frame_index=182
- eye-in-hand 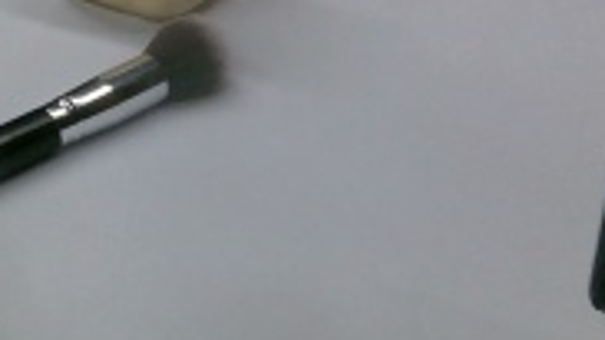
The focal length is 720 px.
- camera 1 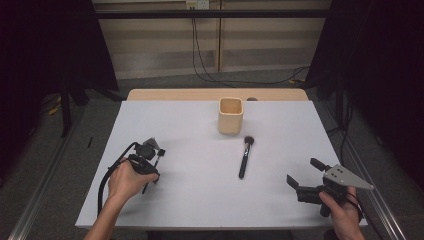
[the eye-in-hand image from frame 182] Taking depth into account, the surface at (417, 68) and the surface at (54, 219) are 7 inches apart.
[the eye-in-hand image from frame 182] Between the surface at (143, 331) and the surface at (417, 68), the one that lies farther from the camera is the surface at (417, 68).
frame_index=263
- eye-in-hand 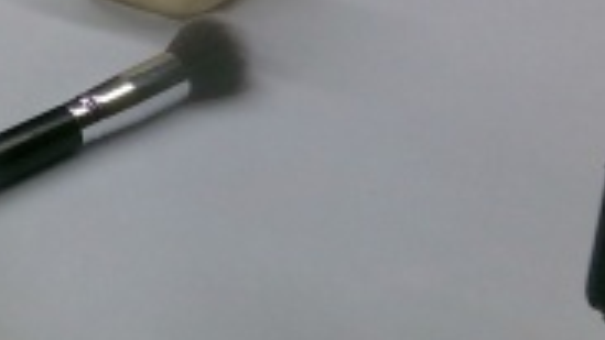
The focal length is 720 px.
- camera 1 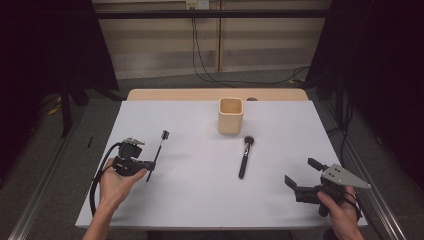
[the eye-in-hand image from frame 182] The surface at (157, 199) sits 10 inches from the camera.
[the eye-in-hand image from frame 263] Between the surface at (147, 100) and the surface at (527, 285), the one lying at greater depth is the surface at (147, 100).
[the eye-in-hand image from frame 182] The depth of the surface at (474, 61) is 13 inches.
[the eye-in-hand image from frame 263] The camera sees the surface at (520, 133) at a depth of 11 inches.
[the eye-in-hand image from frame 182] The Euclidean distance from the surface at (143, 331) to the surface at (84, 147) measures 4 inches.
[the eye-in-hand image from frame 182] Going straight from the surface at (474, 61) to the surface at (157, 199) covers 7 inches.
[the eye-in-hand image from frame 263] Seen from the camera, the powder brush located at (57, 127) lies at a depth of 10 inches.
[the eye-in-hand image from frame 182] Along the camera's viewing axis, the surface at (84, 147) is 10 inches out.
